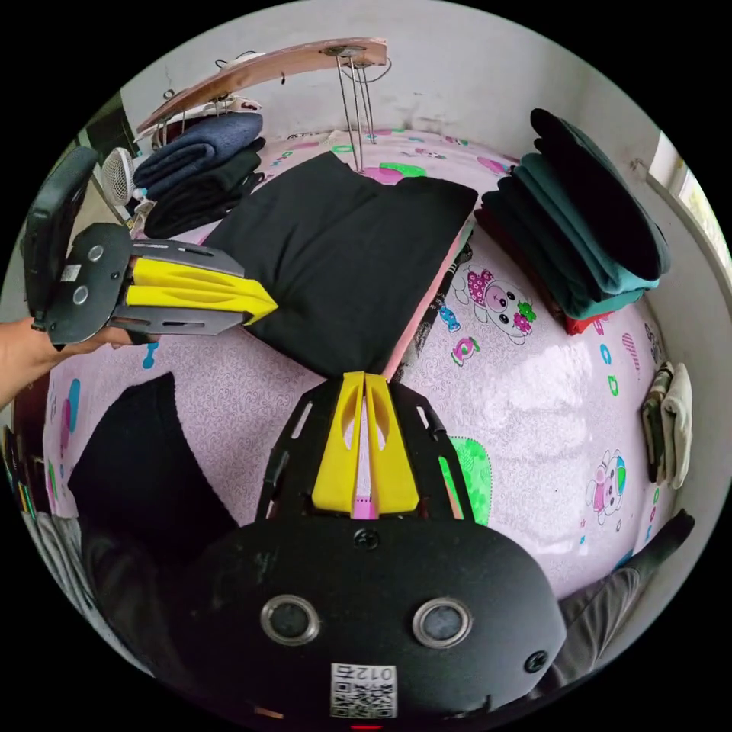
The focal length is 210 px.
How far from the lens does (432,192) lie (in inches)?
9.49

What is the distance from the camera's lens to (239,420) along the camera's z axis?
198 millimetres

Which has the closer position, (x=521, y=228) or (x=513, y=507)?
(x=513, y=507)

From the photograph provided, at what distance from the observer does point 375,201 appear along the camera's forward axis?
23.3 cm

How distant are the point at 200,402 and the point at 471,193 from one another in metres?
0.488

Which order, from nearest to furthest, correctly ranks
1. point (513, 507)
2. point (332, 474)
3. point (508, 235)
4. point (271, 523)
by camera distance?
point (271, 523)
point (332, 474)
point (513, 507)
point (508, 235)

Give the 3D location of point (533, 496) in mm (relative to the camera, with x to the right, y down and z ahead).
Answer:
(195, 147, 180)

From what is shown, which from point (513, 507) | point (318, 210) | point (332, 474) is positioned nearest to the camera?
point (332, 474)

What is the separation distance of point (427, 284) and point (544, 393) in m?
0.202

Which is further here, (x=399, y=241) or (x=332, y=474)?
(x=399, y=241)

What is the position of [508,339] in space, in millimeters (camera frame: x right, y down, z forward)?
(180, -41, 237)

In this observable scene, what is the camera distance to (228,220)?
0.212 meters

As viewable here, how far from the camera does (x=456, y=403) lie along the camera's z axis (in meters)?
0.210

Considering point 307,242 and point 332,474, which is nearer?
point 332,474

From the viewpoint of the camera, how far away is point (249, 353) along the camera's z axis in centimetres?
22.3

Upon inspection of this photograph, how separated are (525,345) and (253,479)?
14.09 inches

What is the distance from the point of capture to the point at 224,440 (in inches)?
7.49

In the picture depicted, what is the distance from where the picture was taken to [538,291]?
264 mm

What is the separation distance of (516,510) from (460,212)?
0.380 m

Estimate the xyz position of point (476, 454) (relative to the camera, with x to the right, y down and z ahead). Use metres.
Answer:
(0.112, 0.086, 0.195)

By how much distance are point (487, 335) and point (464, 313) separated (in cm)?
4.0

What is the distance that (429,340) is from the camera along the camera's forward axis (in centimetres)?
23.1

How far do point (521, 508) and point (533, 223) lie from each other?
0.393m
